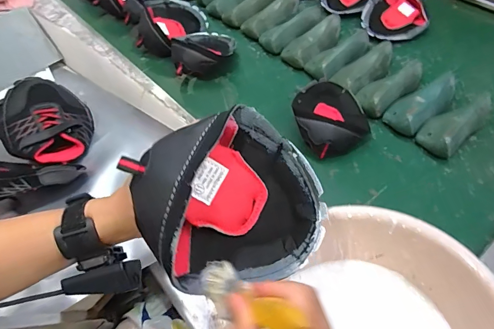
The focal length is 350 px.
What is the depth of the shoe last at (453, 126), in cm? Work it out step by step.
Edges: (486, 93), (427, 152)
Actual span ≈ 16.4 cm
Apparent span = √((486 - 427)² + (152 - 93)²) = 83 px
Depth = focal length · actual span / apparent span = 350 · 16.4 / 83 = 69.2 cm
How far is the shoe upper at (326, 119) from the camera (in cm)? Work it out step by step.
Edges: (308, 85), (349, 152)
Actual span ≈ 15.7 cm
Apparent span = √((349 - 308)² + (152 - 85)²) = 79 px
Depth = focal length · actual span / apparent span = 350 · 15.7 / 79 = 69.6 cm
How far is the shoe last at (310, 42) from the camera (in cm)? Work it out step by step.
Edges: (283, 61), (340, 19)
Actual span ≈ 17.6 cm
Apparent span = √((340 - 283)² + (61 - 19)²) = 71 px
Depth = focal length · actual span / apparent span = 350 · 17.6 / 71 = 86.8 cm
